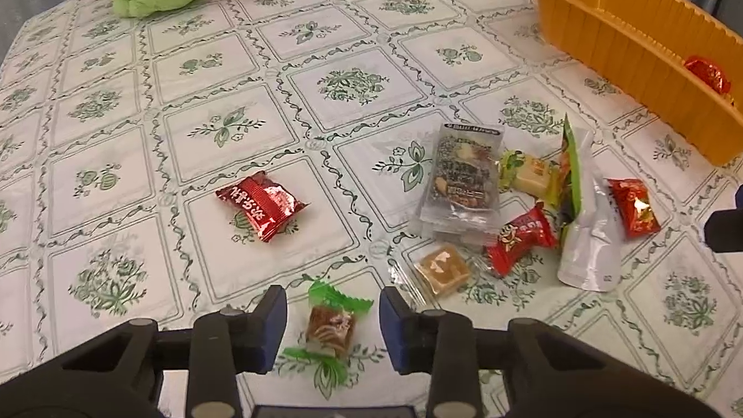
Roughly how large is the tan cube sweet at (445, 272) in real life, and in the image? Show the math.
Physical size ≈ 2.3 cm
Endpoints: (431, 252), (457, 289)
Size in the image = √((457 - 431)² + (289 - 252)²) = 45 px
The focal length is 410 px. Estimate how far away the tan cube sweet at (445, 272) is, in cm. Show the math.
Depth = focal length · physical size / size in the image = 410 · 2.3 / 45 = 21.0 cm
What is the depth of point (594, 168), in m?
0.23
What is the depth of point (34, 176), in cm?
26.3
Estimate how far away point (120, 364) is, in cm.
7.1
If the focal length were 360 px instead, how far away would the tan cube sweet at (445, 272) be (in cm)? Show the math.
Depth = focal length · physical size / size in the image = 360 · 2.3 / 45 = 18.4 cm
